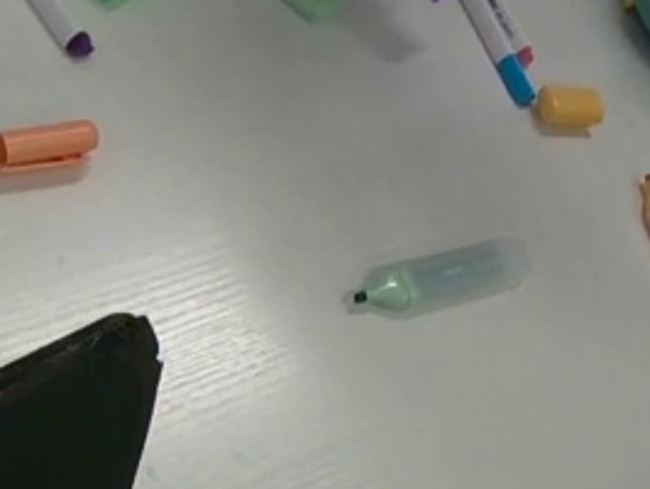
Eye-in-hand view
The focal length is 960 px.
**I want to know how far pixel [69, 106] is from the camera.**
Relative to the camera, pixel [69, 106] sits at a depth of 45.5 cm.

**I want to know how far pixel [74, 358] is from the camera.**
Relative to the camera, pixel [74, 358] sits at a depth of 13.0 cm.

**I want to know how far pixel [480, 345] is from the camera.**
Relative to the camera, pixel [480, 345] sits at a depth of 46.9 cm.

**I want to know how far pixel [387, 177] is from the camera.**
Relative to the camera, pixel [387, 177] sits at a depth of 49.9 cm.

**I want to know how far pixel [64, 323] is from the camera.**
Relative to the camera, pixel [64, 323] sits at a depth of 40.5 cm.

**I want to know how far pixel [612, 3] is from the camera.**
Relative to the camera, pixel [612, 3] sits at a depth of 64.3 cm.

